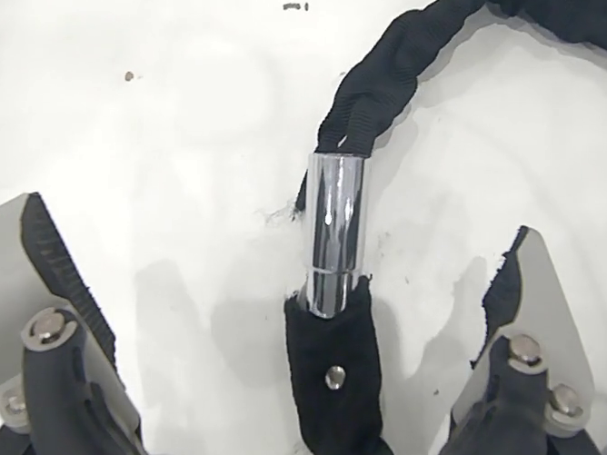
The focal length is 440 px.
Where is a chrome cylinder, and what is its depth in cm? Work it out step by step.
Location: (337, 178)
Endpoints: (332, 317), (337, 154)
Apparent span = √((337 - 332)² + (317 - 154)²) = 163 px
Real span ≈ 4.8 cm
Distance = focal length × real span / apparent span = 440 × 4.8 / 163 = 13.0 cm
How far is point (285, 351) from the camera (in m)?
0.153
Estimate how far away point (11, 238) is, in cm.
9.4
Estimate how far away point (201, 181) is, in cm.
17.9
